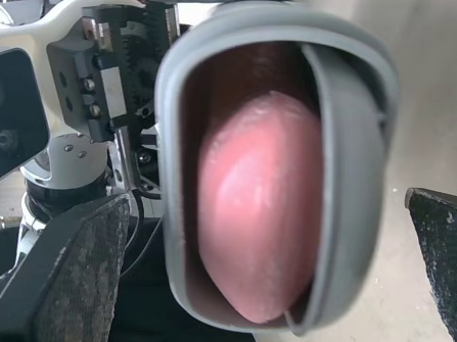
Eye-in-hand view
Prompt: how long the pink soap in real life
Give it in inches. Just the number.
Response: 1.6

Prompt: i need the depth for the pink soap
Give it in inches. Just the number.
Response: 2.4

